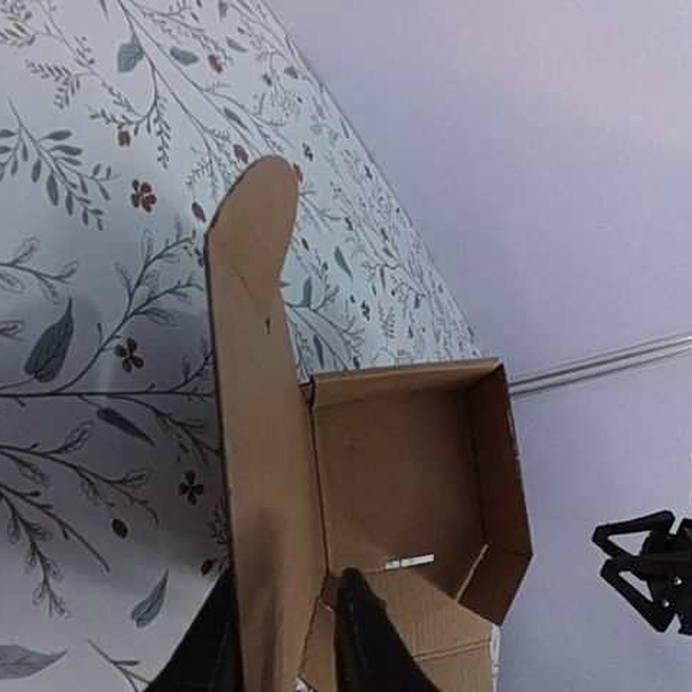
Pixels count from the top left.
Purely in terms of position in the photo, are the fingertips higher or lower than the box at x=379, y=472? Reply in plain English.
In the photo, the fingertips appear lower than the box at x=379, y=472.
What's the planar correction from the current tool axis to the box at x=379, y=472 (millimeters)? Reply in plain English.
To line the gripper up with the box at x=379, y=472 in its own frame, it should move 52 mm to the right and 107 mm down.
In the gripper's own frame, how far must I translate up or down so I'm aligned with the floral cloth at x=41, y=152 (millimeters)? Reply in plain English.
For the arm to point straight at the floral cloth at x=41, y=152, its up/down shift in the tool frame is 83 mm up.
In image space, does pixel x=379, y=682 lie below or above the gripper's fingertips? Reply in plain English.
Pixel x=379, y=682 appears below the gripper's fingertips in the image.
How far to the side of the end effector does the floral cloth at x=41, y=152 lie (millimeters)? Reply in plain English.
Measured left/right from the fingertips, the floral cloth at x=41, y=152 sits 103 mm to the left.
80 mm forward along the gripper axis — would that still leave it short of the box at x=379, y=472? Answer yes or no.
Yes
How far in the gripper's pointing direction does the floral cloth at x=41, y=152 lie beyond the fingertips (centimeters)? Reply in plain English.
The along-axis distance from the fingertips to the floral cloth at x=41, y=152 works out to 12.7 cm.
